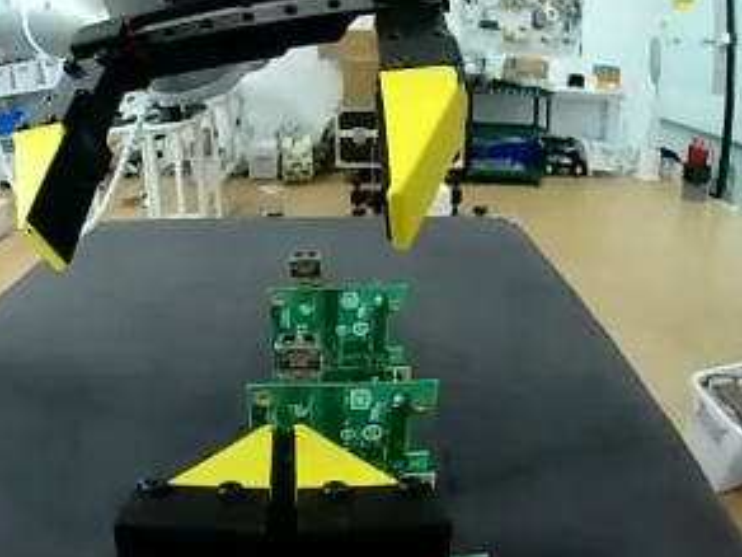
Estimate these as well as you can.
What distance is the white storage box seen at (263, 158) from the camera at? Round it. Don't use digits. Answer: four hundred six centimetres
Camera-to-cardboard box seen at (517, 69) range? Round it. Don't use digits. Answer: three hundred ninety-nine centimetres
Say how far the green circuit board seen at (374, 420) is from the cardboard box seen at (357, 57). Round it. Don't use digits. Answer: three hundred ninety-three centimetres
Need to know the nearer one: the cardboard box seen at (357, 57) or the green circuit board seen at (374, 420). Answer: the green circuit board
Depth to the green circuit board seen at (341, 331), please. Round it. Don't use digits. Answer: twenty-five centimetres
